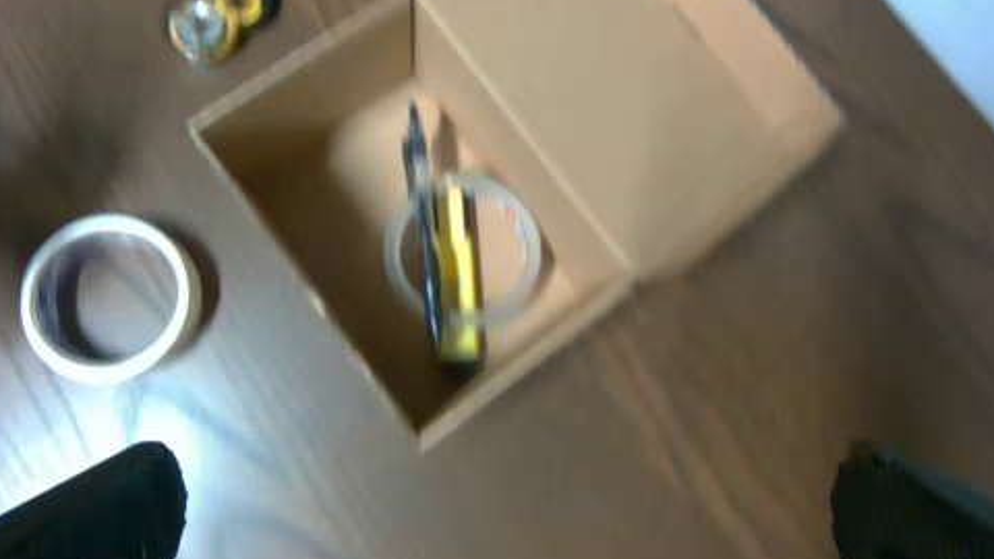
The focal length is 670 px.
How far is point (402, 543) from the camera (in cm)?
39.7
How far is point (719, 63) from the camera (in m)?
0.384
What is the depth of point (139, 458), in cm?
8.5
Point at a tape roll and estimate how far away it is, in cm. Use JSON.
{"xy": [104, 228], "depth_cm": 38.9}
